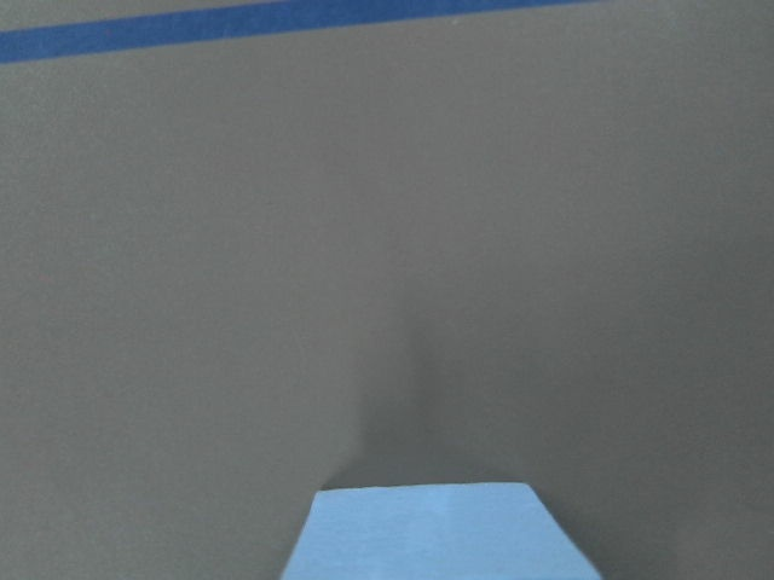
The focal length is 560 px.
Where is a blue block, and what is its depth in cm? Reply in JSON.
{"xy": [472, 531], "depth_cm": 13.3}
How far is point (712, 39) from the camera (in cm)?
16.9
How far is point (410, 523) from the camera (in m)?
0.138
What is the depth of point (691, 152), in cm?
16.8
